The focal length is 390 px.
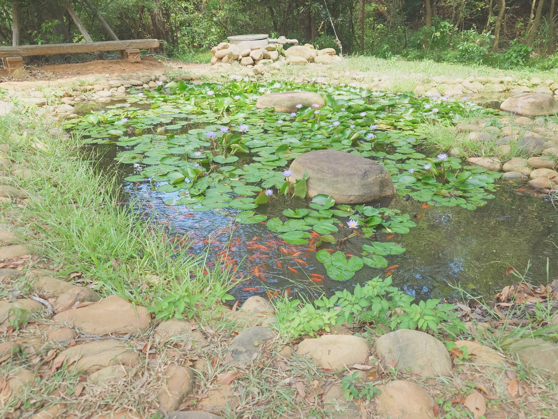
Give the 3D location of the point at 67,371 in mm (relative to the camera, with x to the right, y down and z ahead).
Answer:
(-594, 455, 1128)

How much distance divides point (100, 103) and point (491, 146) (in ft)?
15.4

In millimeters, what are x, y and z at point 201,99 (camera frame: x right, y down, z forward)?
(-998, -1417, 5086)

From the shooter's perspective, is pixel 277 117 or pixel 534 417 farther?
pixel 277 117

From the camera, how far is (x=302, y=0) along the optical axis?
9676 millimetres

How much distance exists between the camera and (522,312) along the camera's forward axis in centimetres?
158

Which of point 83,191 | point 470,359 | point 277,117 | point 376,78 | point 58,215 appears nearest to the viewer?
point 470,359

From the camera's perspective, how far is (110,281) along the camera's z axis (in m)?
1.56

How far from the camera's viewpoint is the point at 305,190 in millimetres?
2604

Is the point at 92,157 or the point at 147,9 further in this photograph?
the point at 147,9

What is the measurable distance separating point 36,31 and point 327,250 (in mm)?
7597

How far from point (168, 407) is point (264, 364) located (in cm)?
31

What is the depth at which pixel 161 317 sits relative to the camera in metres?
1.38

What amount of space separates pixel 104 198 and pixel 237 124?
1.90m

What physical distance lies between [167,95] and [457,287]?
4.93m

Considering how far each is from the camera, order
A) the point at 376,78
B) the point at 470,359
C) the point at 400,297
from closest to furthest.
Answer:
the point at 470,359, the point at 400,297, the point at 376,78

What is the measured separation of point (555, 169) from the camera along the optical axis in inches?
113

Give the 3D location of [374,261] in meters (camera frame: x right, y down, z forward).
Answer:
(0.49, 0.27, 1.96)

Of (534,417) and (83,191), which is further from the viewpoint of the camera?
(83,191)

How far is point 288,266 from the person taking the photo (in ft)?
6.48

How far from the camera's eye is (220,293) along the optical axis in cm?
156

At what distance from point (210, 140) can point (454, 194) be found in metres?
2.00

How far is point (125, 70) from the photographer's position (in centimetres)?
684
